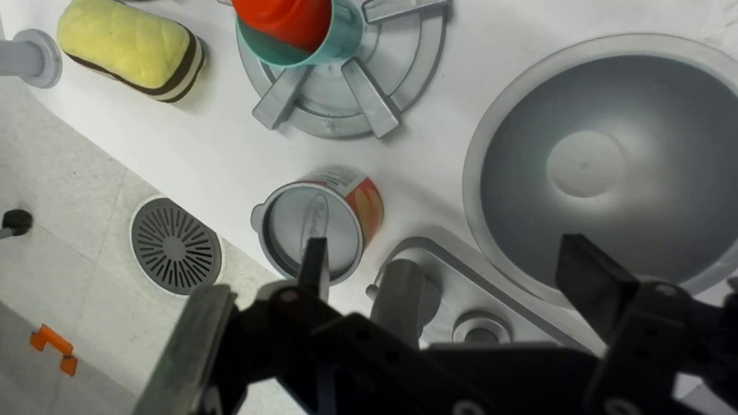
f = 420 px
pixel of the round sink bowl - [478, 167]
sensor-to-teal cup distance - 23.1 cm
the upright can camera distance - 25.9 cm
